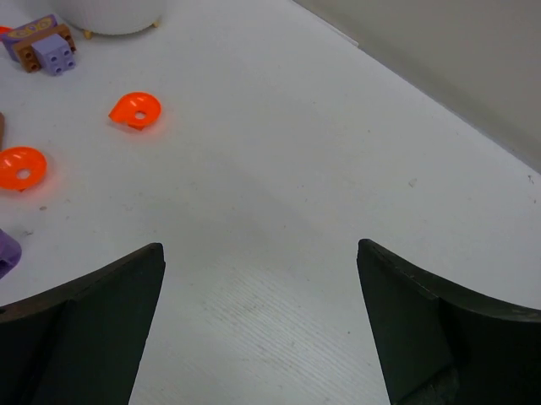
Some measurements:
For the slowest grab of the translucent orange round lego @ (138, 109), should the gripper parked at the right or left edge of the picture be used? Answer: right
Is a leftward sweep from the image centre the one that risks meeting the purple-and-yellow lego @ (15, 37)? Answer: yes
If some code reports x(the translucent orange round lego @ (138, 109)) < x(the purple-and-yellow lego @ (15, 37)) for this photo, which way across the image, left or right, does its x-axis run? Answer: left
